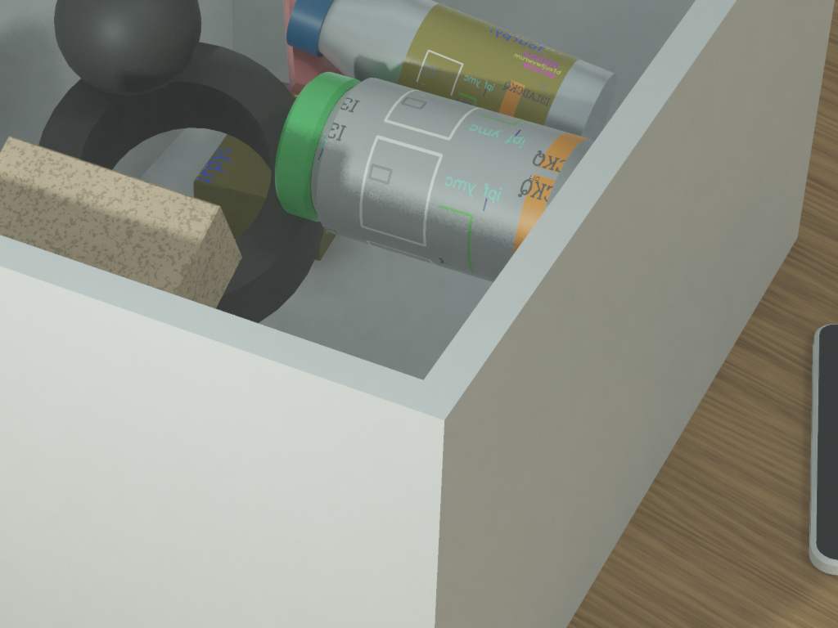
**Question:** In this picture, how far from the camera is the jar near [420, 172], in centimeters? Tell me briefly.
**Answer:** 97.4 cm, roughly.

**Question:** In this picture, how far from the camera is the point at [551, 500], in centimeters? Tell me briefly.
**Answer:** 95.7 cm, roughly.

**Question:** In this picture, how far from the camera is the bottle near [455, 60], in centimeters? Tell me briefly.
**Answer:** 102.8 cm, roughly.

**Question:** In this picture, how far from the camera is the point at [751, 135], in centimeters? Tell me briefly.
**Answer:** 107.4 cm, roughly.

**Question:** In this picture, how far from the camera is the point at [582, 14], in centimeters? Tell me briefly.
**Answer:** 118.8 cm, roughly.

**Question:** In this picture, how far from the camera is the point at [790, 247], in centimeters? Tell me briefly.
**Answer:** 121.9 cm, roughly.

